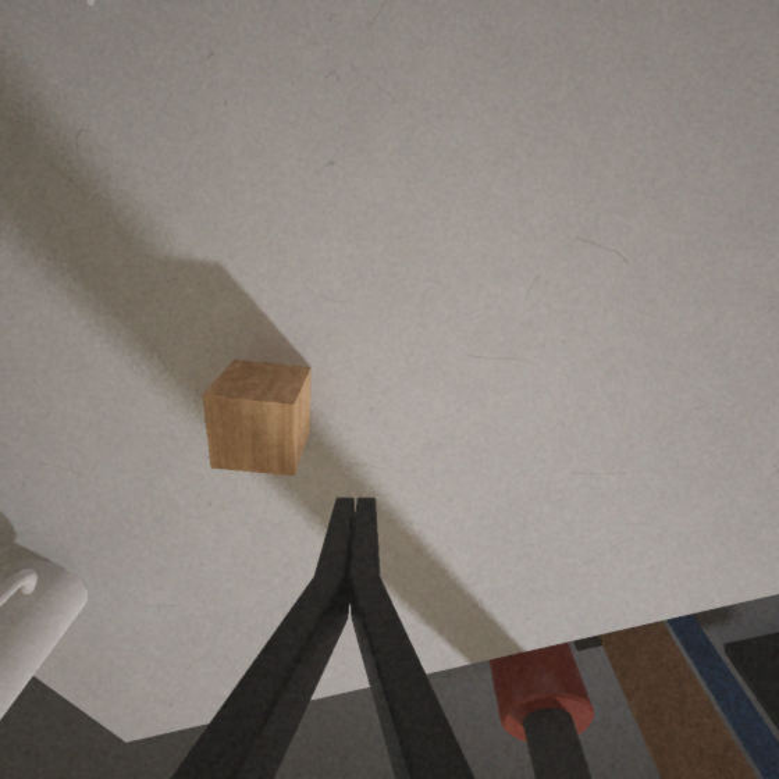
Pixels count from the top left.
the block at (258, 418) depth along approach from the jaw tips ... 9.7cm
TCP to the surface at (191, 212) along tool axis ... 14.5cm
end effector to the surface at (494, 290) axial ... 14.3cm
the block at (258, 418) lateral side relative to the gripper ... Left
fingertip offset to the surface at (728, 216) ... Right: 18.5cm, up: 7.2cm and forward: 14.2cm
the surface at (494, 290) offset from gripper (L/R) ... Right: 6.8cm
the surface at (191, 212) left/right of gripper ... Left
